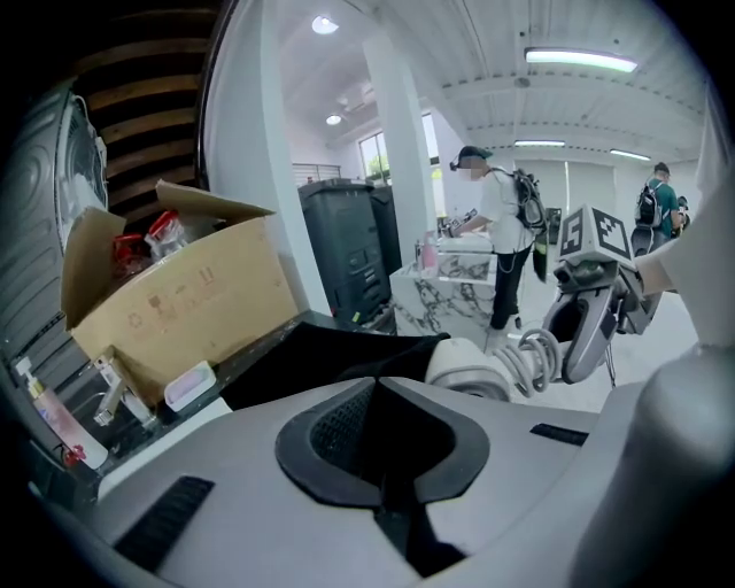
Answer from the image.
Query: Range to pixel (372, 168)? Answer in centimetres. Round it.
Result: 525cm.
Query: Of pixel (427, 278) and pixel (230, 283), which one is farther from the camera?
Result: Pixel (427, 278).
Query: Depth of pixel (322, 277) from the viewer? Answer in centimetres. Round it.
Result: 100cm.
